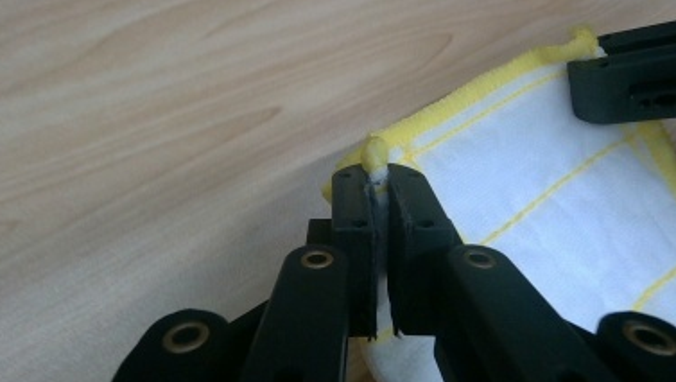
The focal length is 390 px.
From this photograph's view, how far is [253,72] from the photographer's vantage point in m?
0.16

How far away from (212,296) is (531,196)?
11.0cm

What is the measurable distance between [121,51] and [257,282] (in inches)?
4.25

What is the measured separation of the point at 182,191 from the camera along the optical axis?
130 mm

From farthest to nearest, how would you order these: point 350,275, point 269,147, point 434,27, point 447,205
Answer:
1. point 434,27
2. point 269,147
3. point 447,205
4. point 350,275

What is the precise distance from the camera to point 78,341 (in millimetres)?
106

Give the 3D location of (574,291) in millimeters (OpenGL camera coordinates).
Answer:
(76, -32, -124)

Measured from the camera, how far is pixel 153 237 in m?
0.12

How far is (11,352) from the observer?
0.10 metres

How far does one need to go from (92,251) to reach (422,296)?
3.87 inches

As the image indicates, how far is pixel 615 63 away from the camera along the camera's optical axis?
0.11 metres

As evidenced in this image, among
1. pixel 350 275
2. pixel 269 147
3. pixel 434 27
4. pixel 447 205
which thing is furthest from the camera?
pixel 434 27

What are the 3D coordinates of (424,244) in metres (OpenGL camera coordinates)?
(0.017, -0.011, -0.077)

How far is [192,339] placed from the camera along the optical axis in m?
0.06

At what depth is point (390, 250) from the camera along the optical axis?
0.09 meters

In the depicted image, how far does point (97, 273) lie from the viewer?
0.11 meters

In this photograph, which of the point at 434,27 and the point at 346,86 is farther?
the point at 434,27

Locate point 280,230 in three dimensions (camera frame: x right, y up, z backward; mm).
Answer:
(-19, -13, -130)

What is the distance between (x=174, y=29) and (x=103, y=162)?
6.7 cm

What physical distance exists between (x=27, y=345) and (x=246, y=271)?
0.06 metres

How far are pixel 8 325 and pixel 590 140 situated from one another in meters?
0.20

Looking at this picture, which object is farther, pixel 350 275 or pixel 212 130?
pixel 212 130

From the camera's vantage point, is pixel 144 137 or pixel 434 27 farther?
pixel 434 27
